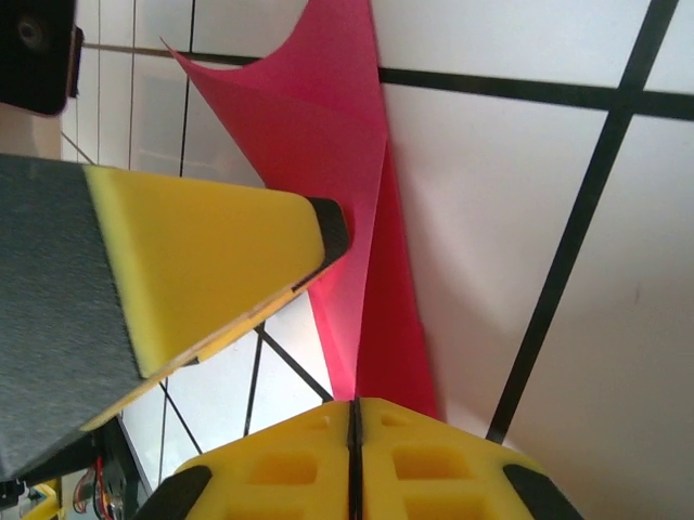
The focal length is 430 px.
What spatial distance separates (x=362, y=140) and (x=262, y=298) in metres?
0.060

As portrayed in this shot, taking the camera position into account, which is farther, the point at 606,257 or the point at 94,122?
the point at 94,122

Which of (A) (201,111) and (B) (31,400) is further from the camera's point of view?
(A) (201,111)

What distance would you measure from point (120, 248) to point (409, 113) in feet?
0.245

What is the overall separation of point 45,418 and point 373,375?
0.246 ft

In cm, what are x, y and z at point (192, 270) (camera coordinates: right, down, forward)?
(-2.5, 0.1, 7.0)

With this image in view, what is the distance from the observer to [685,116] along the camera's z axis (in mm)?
66

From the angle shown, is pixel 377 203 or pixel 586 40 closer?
pixel 586 40

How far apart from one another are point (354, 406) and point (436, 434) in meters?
0.019

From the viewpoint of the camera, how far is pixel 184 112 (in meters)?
0.218

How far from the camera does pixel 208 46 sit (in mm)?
193

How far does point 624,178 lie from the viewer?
0.073 m

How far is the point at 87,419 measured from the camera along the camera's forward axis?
0.224 feet

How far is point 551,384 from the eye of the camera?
0.085 m

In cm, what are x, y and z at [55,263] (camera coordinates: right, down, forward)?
(-4.5, 0.0, 6.6)

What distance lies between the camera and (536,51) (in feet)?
0.271

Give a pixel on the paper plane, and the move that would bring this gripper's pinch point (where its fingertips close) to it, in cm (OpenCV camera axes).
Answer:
[326, 142], offset (-0.8, -7.0, 3.3)

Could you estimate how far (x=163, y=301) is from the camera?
67 mm
